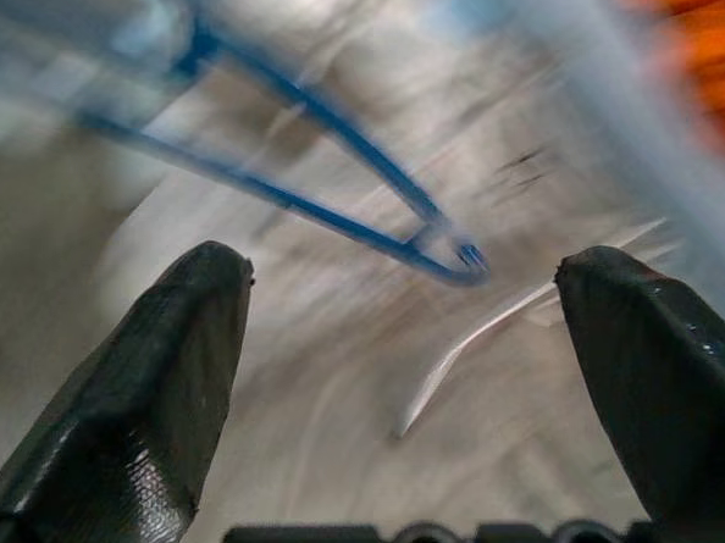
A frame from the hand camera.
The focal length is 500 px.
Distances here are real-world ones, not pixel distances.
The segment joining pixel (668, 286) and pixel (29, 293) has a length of 92.8 cm.
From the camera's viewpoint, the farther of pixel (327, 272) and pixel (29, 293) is pixel (327, 272).
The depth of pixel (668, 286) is 7.5 cm.
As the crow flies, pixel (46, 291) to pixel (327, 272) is 47.3 cm.
